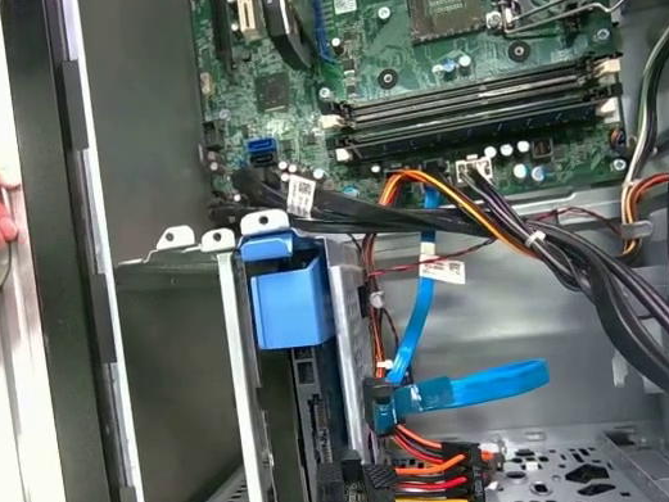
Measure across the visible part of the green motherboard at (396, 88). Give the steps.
Real span ≈ 24.2 cm
Endpoints: (202, 88), (619, 88)
Apparent span = 619 - 202 = 417 px
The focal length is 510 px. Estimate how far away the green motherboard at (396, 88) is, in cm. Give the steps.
Depth = focal length × real span / apparent span = 510 × 24.2 / 417 = 29.6 cm
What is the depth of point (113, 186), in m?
0.21
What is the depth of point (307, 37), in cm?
28.1
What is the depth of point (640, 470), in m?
0.23
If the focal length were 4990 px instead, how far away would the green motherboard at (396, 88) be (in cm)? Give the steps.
Depth = focal length × real span / apparent span = 4990 × 24.2 / 417 = 289.6 cm
